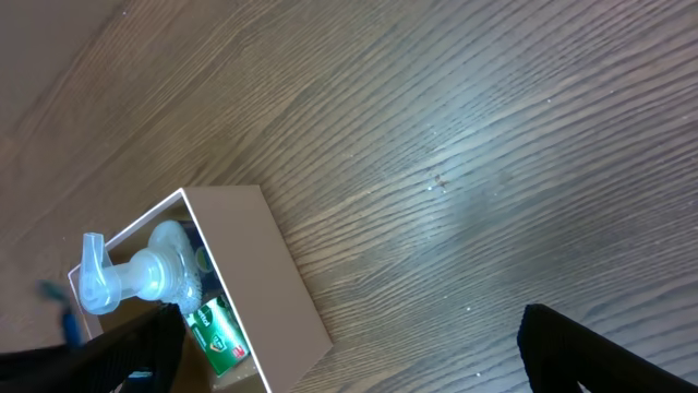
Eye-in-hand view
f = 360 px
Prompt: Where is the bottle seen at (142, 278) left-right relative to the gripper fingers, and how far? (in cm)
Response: left by 15.8

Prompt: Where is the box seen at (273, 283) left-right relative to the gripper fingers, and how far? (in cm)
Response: left by 6.8

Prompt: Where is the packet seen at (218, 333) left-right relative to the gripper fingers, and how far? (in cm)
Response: left by 14.1

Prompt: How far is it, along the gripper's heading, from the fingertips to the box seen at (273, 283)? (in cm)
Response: 19.2

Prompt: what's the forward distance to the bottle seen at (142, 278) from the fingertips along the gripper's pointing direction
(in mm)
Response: 149

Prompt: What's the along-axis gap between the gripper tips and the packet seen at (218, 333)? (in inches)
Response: 8.5

